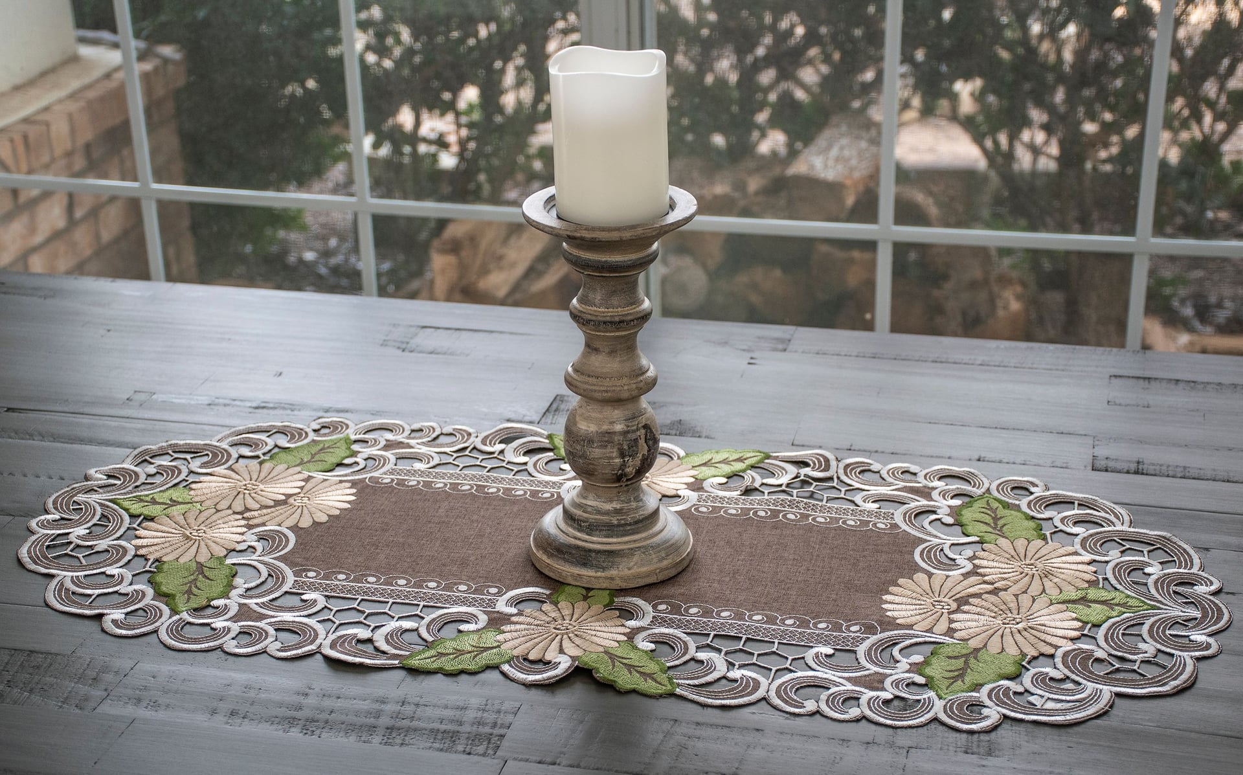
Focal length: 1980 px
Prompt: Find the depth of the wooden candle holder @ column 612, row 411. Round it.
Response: 1.3 metres.

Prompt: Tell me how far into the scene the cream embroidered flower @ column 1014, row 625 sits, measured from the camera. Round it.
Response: 1.2 metres.

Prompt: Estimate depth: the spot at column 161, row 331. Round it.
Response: 1.8 metres.

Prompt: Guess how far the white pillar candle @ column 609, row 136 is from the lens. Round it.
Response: 1.2 metres.

